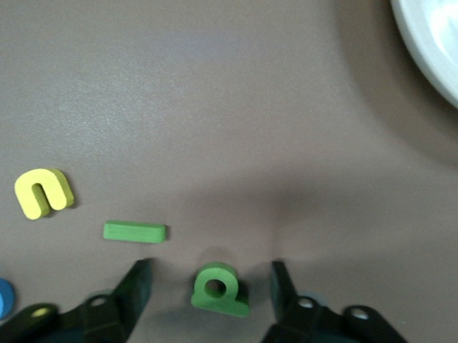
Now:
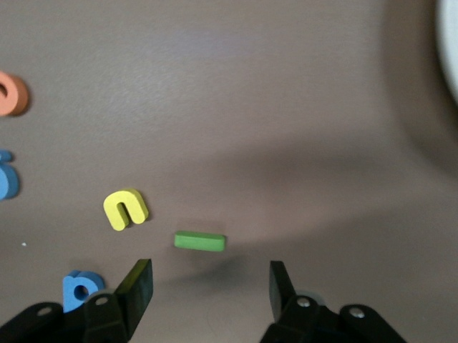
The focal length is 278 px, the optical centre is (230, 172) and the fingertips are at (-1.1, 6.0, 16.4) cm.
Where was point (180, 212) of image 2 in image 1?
[114, 198]
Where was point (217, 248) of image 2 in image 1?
[155, 239]
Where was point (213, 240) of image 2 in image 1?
[150, 228]
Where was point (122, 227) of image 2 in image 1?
[37, 215]
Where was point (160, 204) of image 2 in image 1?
[88, 187]
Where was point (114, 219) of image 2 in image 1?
[28, 203]
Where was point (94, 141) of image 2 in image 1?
[16, 113]
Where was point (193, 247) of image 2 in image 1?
[126, 238]
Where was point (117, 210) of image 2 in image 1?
[31, 193]
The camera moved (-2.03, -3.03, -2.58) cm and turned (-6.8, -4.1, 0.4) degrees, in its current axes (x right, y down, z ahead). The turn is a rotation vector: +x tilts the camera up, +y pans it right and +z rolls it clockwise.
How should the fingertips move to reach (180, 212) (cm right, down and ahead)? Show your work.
Match in image 1: (114, 198)
Lens distortion: small
With the camera's turn undone = (114, 198) rotated by (6.8, 4.1, -0.4) degrees = (137, 165)
Parallax in y = 165 - 212 = -47 px
Pixels from centre = 165 - 172 = -7 px
Depth = (focal length × move down - pixels from centre × move ahead) / parallax = (278 × (-3.03) - (-7) × (-2.58)) / (-47) = (-842.34 - 18.06) / (-47) = -860.4 / (-47) = 18.3 cm
Right of the camera = (x - centre x) × depth / focal length = (180 - 230) × 18.3 / 278 = -3.3 cm
Down from the camera = (y - centre y) × depth / focal length = (212 - 172) × 18.3 / 278 = 2.6 cm
From the fingertips = (right, down, depth) - fingertips = (-3.3, 2.6, 18.3) - (-1.1, 6.0, 16.4) = (-2.2, -3.4, 1.9) cm
Between the fingers? no
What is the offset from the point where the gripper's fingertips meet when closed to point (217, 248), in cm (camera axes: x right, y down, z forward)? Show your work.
Match in image 1: (155, 239)
Lens distortion: small
With the camera's turn undone = (155, 239) rotated by (6.8, 4.1, -0.4) degrees = (178, 205)
Parallax in y = 205 - 248 = -43 px
Pixels from centre = 205 - 172 = 33 px
Depth = (focal length × move down - pixels from centre × move ahead) / parallax = (278 × (-3.03) - 33 × (-2.58)) / (-43) = (-842.34 - (-85.14)) / (-43) = -757.2 / (-43) = 17.6 cm
Right of the camera = (x - centre x) × depth / focal length = (217 - 230) × 17.6 / 278 = -0.8 cm
Down from the camera = (y - centre y) × depth / focal length = (248 - 172) × 17.6 / 278 = 4.8 cm
From the fingertips = (right, down, depth) - fingertips = (-0.8, 4.8, 17.6) - (-1.1, 6.0, 16.4) = (0.3, -1.2, 1.2) cm
Between the fingers? maybe
